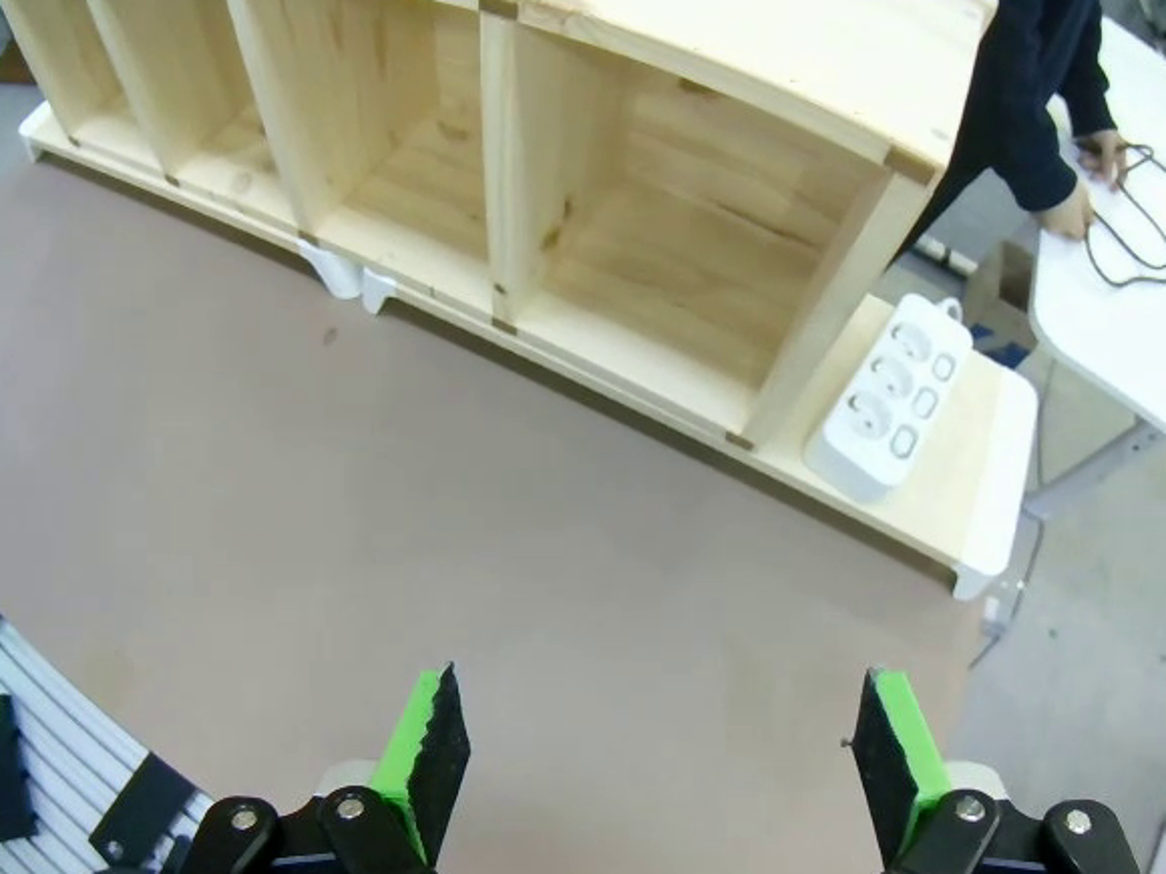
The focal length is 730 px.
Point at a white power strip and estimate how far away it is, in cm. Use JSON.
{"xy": [863, 449], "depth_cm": 48.8}
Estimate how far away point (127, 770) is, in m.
0.537
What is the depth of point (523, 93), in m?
0.332
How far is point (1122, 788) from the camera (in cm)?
140.0
